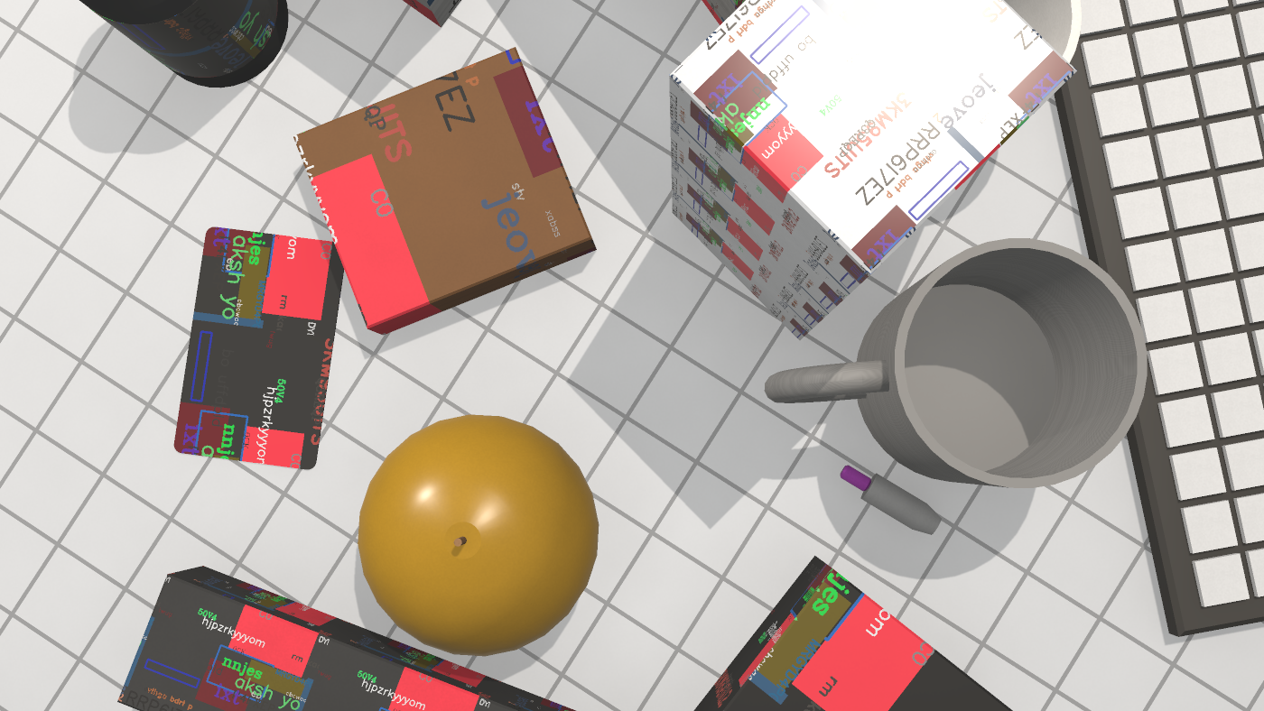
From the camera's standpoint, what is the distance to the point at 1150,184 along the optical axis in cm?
51.7

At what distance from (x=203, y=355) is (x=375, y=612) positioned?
116 mm

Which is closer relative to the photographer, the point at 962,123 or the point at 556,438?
the point at 962,123

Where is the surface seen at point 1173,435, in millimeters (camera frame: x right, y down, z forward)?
(192, 28, 507)

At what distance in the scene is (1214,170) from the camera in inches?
20.32

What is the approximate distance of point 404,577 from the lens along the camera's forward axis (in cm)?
45.9

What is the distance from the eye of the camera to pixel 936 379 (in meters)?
0.524

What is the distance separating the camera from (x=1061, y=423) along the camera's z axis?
0.499 m

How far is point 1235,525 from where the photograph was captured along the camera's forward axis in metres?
0.507

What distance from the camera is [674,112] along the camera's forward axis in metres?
0.372

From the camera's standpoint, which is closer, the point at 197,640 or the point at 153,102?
the point at 197,640

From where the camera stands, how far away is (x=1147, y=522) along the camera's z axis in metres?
0.518

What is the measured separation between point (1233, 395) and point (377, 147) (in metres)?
0.317

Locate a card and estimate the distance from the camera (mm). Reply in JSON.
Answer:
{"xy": [260, 348], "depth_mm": 536}

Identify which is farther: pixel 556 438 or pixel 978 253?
pixel 556 438

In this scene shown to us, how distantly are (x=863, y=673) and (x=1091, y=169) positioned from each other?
202 millimetres

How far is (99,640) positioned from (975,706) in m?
0.316

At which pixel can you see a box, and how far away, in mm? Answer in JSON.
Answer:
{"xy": [444, 193], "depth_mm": 509}

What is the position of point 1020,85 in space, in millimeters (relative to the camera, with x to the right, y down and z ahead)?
(92, -64, 337)
